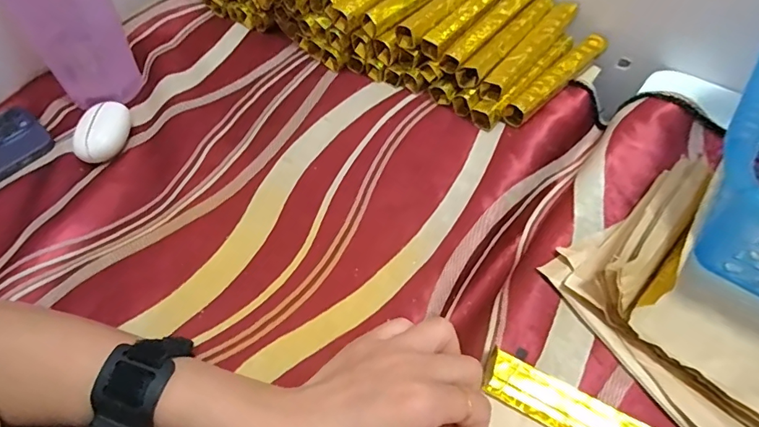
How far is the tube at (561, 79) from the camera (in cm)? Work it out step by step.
Edges: (504, 122), (604, 37)
Physical span ~ 11.8 cm
Span in pixels = sqrt((604 - 504)**2 + (122 - 37)**2) = 131 px
Focal length ~ 460 px
Depth = focal length * physical span / span in pixels = 460 * 11.8 / 131 = 41.4 cm
